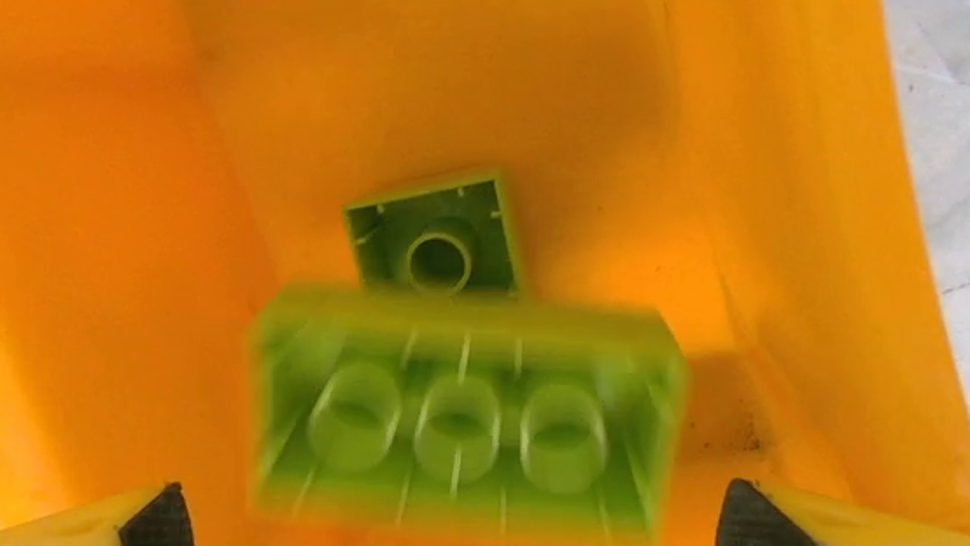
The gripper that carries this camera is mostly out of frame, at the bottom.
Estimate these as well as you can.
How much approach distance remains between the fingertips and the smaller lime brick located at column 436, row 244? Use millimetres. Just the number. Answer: 63
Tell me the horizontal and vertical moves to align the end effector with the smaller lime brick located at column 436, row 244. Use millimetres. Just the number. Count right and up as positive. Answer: [-3, 12]
